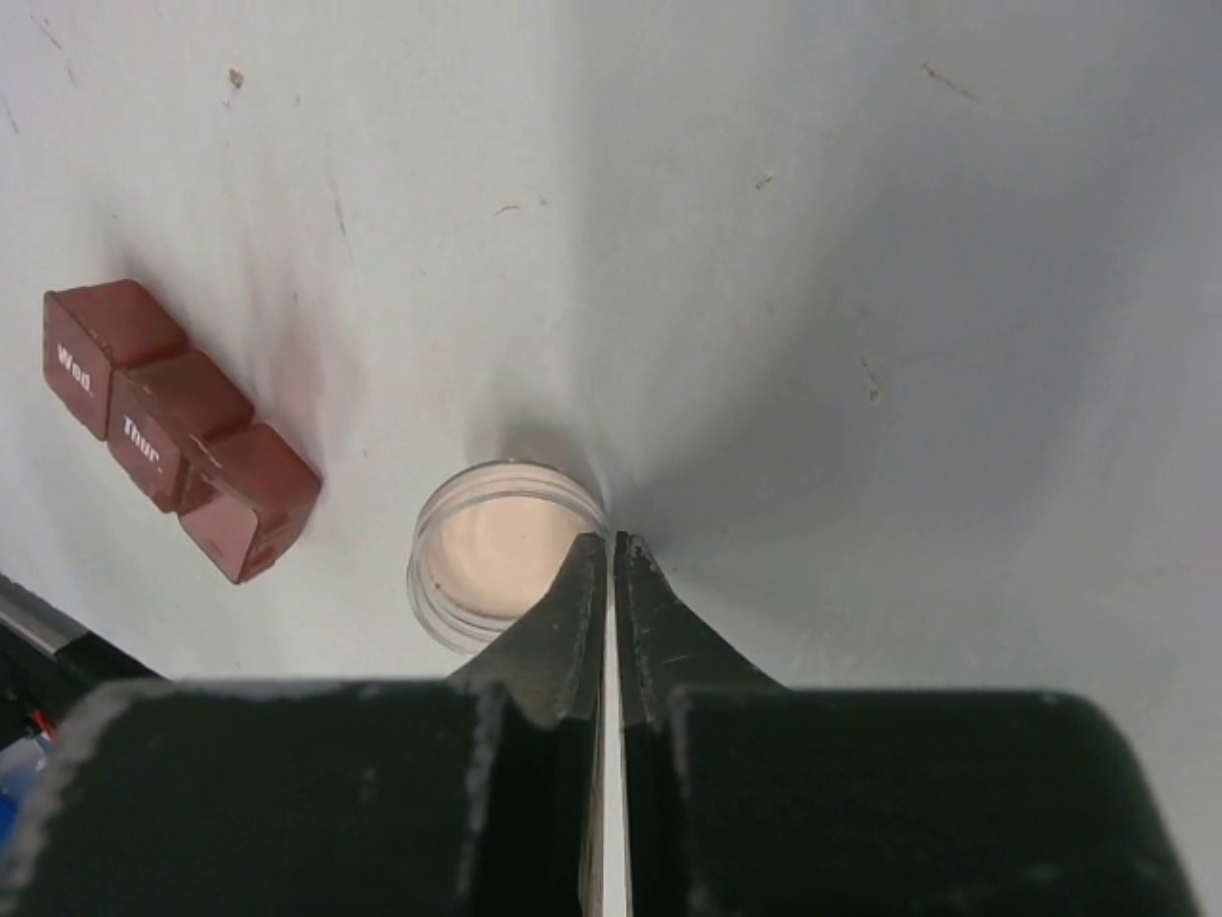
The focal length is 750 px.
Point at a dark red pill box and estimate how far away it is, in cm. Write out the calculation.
Position in the image: (260, 486)
Endpoints: (196, 445), (290, 545)
Apparent span = sqrt((290 - 196)^2 + (545 - 445)^2) = 137 px
Real span ≈ 3.7 cm
Distance = focal length * real span / apparent span = 750 * 3.7 / 137 = 20.3 cm
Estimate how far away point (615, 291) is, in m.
0.131
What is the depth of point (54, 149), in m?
0.204
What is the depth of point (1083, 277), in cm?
9.5
